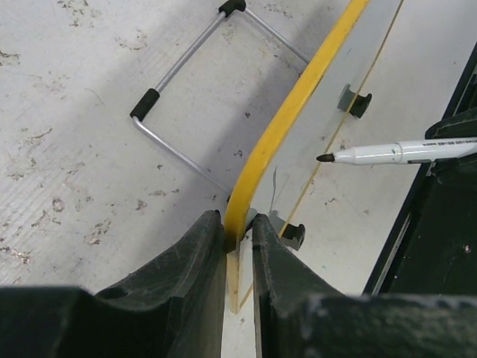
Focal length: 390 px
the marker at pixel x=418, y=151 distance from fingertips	8.1 cm.
